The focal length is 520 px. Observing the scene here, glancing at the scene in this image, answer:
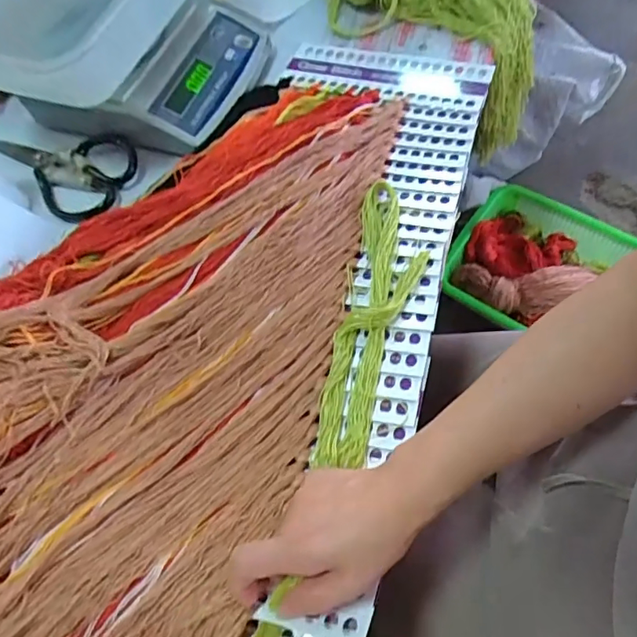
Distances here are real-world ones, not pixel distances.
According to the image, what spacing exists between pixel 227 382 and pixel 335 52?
1.426 feet

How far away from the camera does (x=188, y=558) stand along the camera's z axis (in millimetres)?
386

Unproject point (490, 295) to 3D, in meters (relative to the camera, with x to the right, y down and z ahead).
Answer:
(0.346, -0.045, 1.008)

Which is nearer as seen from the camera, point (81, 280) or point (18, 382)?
point (18, 382)

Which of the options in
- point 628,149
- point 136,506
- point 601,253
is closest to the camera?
point 136,506

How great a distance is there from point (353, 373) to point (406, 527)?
0.468 feet

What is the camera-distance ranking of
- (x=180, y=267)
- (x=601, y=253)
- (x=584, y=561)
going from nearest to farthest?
(x=584, y=561)
(x=180, y=267)
(x=601, y=253)

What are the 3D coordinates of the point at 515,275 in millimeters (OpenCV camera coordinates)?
(411, -88, 1043)

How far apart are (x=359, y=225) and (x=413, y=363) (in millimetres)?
152

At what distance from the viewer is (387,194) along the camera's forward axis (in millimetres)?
523

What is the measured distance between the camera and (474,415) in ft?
1.122

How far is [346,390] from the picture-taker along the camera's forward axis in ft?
1.428

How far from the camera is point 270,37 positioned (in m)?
0.665

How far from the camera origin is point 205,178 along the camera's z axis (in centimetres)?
54.1

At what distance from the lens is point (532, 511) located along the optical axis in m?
0.410

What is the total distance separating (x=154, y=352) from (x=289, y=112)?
302 millimetres

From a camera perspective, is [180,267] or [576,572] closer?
[576,572]

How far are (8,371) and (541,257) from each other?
37.55 inches

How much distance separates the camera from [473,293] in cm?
102.2

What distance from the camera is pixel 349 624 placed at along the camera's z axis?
357 mm

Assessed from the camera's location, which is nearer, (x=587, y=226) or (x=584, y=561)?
(x=584, y=561)

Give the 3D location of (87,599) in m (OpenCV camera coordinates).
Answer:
(-0.154, 0.192, 0.378)

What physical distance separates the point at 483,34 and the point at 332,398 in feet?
1.524
